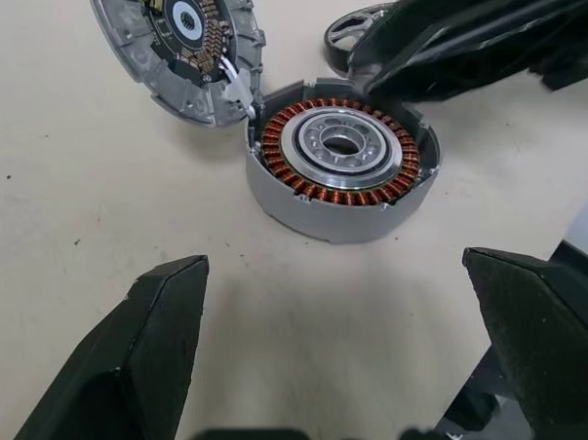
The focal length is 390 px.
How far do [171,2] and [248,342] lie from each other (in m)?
0.13

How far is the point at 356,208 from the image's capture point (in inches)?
5.88

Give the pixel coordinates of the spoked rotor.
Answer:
(356,29)

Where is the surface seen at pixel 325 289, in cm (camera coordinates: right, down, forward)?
(1.2, 2.8, 15.4)

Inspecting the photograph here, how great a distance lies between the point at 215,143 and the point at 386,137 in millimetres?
83

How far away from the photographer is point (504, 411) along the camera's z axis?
0.12m

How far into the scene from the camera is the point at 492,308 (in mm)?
91

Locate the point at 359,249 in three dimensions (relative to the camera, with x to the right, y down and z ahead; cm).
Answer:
(2.8, 1.3, 16.8)

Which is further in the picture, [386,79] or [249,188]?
[249,188]

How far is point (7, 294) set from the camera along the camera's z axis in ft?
0.45

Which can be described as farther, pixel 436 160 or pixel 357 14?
pixel 357 14

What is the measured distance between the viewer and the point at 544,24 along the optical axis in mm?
113

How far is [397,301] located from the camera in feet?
0.51

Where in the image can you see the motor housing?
[342, 170]

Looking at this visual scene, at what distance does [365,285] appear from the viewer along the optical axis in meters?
0.16

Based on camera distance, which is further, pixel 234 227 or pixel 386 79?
pixel 234 227

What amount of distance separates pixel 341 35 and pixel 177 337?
0.24m

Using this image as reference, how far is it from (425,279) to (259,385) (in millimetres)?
82

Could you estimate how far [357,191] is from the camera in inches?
6.34
